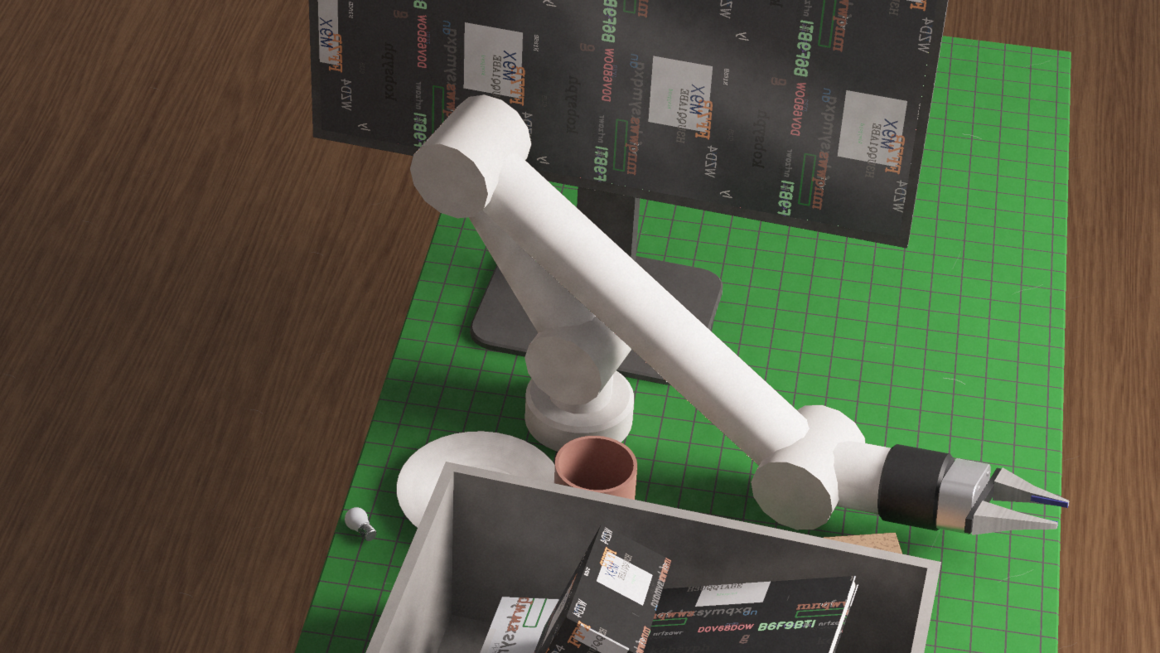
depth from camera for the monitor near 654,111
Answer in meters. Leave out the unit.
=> 2.26
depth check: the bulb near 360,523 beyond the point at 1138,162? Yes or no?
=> no
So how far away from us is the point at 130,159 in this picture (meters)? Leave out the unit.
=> 3.95
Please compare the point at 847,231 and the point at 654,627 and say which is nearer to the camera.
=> point at 654,627
